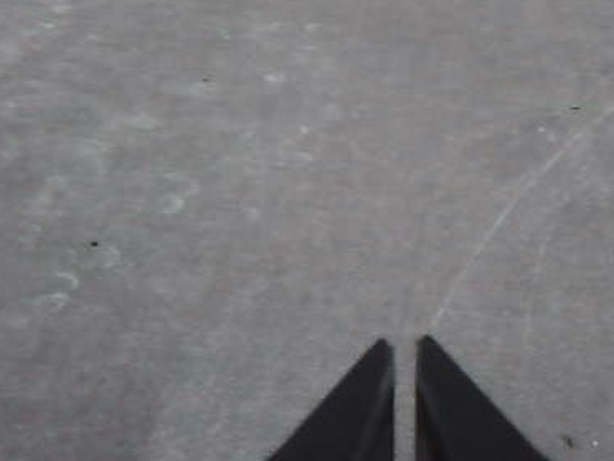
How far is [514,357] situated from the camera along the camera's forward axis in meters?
0.279

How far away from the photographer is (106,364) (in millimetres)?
275

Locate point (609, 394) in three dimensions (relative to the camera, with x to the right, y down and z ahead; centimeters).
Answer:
(11.1, 6.0, 26.6)

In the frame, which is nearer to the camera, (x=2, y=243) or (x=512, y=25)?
(x=2, y=243)

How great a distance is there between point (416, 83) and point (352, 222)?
154 millimetres

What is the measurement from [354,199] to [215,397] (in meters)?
0.130

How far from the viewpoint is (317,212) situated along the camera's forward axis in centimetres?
34.9

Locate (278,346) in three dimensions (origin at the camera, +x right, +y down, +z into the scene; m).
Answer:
(-0.010, 0.043, 0.282)

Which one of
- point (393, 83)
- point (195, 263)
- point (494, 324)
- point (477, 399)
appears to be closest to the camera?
point (477, 399)

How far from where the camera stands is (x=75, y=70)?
453mm

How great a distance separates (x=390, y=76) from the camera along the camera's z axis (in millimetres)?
467

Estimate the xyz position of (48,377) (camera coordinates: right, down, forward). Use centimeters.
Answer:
(-8.6, 4.9, 27.0)

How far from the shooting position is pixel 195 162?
379 millimetres

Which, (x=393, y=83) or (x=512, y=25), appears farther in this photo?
(x=512, y=25)

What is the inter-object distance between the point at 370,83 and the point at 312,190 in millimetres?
125

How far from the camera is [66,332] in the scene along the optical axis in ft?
0.940

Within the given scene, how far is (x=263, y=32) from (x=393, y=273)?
0.259 m

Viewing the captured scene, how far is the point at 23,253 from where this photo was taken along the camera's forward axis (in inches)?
12.63

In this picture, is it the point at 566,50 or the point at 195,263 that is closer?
the point at 195,263

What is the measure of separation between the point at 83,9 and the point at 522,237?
34.8cm

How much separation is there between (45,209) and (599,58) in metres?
0.378

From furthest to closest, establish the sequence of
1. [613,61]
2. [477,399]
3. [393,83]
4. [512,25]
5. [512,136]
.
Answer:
[512,25], [613,61], [393,83], [512,136], [477,399]

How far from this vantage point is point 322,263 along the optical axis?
320 mm
